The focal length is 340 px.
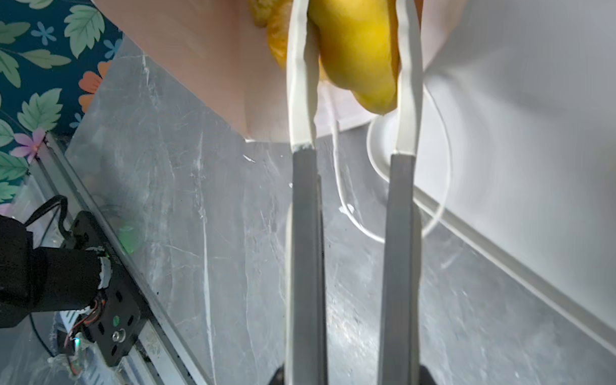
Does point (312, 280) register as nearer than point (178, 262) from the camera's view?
Yes

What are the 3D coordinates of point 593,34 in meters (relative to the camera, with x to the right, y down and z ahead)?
(0.181, -0.094, 0.193)

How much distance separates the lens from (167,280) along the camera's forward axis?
383 mm

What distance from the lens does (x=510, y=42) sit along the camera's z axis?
22.2 centimetres

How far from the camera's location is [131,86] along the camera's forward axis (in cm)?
51.1

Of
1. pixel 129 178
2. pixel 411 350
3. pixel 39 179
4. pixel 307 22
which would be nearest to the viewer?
pixel 411 350

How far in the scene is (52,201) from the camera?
45.4 centimetres

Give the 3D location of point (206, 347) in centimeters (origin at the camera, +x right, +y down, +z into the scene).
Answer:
(-9.0, 13.5, 33.1)

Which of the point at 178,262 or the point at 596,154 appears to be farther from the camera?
the point at 178,262

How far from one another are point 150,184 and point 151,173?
0.014 meters

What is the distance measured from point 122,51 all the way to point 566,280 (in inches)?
24.30

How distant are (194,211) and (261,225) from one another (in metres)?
0.096

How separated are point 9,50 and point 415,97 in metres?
0.674

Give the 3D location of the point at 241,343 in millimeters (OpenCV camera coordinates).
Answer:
(-55, 124, 308)

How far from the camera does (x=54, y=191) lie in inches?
22.44

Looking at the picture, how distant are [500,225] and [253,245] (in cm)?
20.9

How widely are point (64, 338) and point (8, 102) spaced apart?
366 millimetres

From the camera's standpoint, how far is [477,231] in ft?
0.694

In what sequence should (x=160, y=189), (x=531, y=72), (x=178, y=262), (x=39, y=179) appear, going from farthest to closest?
(x=39, y=179), (x=160, y=189), (x=178, y=262), (x=531, y=72)

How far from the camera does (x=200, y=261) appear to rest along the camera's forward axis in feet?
1.178

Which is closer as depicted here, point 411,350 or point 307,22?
point 411,350

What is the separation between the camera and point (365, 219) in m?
0.263

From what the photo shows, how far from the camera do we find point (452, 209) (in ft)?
0.732
